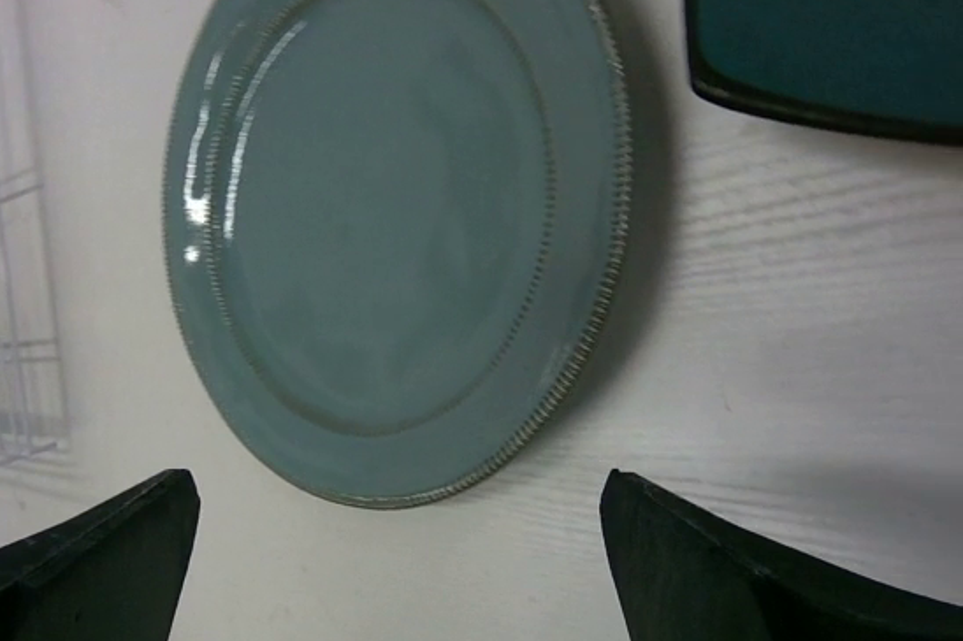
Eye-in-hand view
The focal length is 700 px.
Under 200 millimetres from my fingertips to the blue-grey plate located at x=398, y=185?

yes

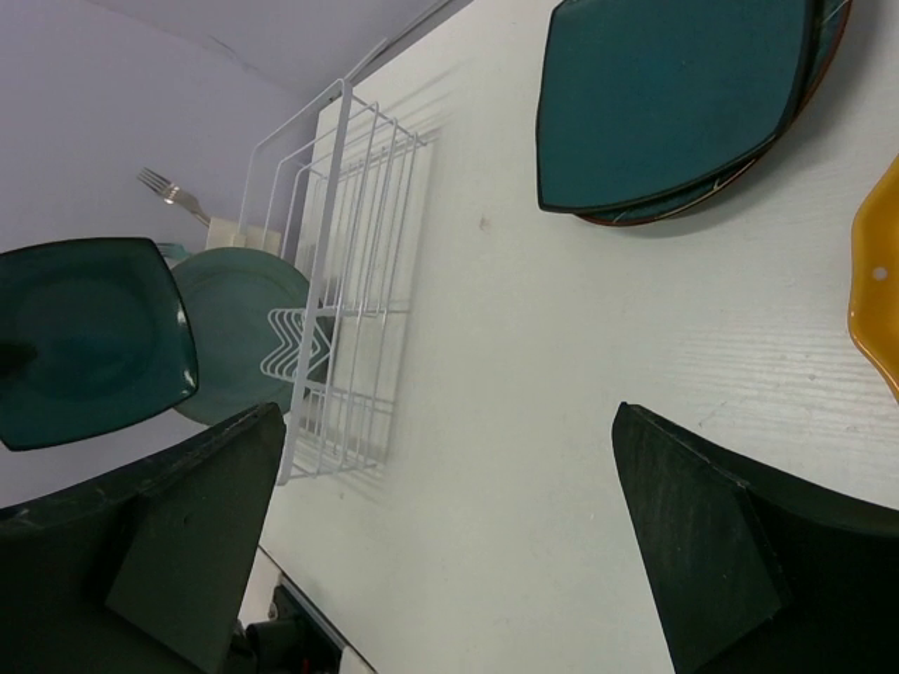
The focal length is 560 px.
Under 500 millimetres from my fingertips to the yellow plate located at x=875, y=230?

yes

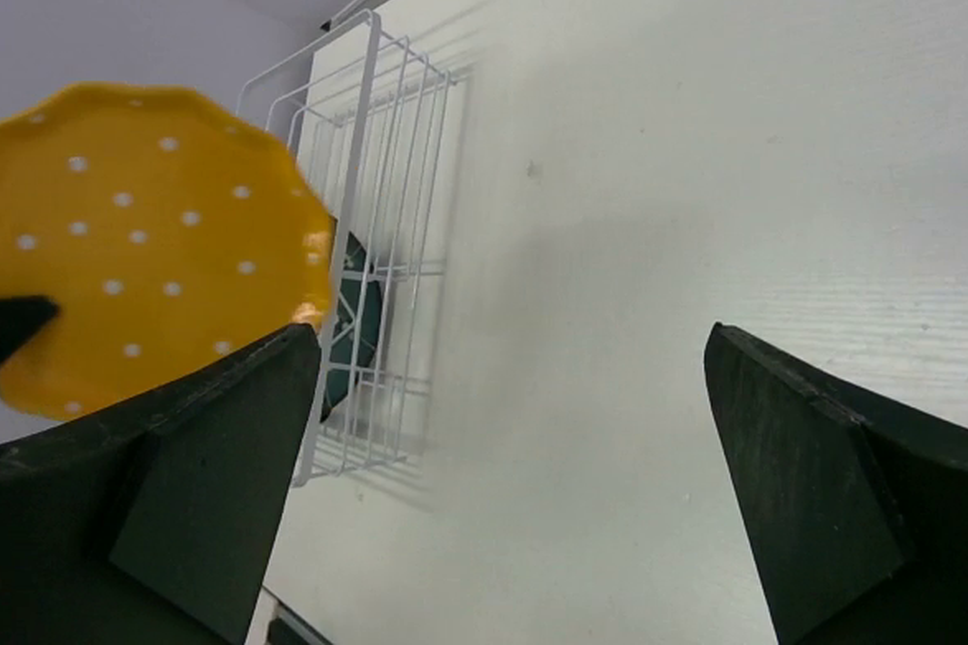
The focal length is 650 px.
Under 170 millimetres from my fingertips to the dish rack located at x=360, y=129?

no

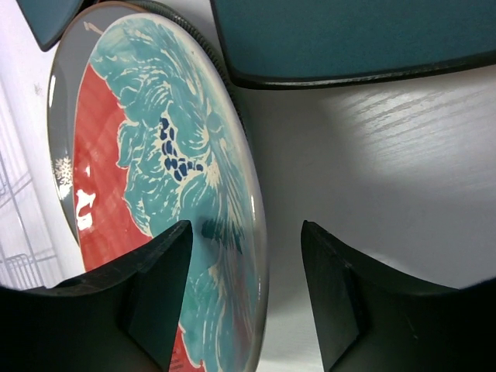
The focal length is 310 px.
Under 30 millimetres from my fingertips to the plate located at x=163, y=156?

no

